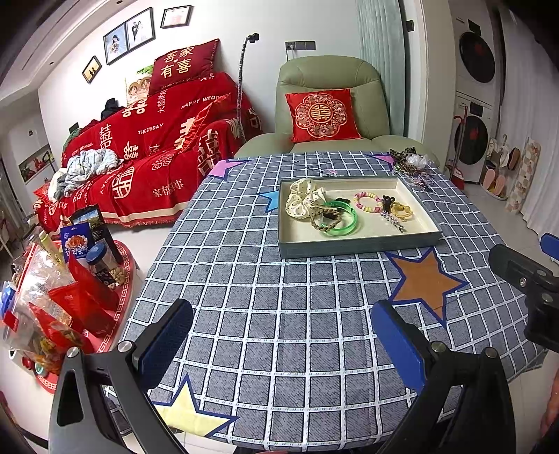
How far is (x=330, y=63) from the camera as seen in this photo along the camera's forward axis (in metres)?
1.091

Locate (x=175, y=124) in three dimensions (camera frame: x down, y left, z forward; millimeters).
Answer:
(-944, 877, 1431)

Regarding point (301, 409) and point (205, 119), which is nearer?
point (301, 409)

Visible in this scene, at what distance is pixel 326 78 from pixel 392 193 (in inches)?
46.64

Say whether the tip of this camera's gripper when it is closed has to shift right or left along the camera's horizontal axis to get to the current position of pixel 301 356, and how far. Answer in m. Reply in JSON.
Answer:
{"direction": "right", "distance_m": 0.023}

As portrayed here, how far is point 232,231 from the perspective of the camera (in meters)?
0.411

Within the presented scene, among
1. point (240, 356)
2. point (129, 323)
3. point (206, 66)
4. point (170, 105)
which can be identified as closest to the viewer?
point (240, 356)

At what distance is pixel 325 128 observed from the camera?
3.622 feet

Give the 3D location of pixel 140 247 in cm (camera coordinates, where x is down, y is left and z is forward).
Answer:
(6.1, 99.5, 127.8)

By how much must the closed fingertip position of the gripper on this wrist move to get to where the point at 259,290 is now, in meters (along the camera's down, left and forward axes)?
(0.039, 0.033, 0.174)

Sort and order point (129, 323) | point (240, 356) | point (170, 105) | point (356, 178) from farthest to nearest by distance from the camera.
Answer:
point (170, 105), point (356, 178), point (129, 323), point (240, 356)

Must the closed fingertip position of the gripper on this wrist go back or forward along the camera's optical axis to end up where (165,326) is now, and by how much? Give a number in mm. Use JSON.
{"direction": "back", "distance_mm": 52}

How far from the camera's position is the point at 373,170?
559 millimetres

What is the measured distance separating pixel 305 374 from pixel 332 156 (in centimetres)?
62.8

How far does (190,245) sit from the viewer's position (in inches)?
15.49

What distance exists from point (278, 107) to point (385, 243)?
1.338 metres

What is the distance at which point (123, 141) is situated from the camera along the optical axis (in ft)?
4.840

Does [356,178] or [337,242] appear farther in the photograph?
[356,178]

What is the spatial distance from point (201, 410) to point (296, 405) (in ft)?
0.355

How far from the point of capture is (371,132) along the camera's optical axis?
1182 millimetres

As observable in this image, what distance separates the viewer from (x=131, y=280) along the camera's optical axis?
60.9 centimetres

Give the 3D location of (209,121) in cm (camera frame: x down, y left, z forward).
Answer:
(-68.2, 41.9, 106.2)

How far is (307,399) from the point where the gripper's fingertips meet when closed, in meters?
0.152

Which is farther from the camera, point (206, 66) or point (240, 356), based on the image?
point (206, 66)

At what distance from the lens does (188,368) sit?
0.711 feet

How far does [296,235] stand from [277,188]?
0.188 metres

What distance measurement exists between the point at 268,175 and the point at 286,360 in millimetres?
482
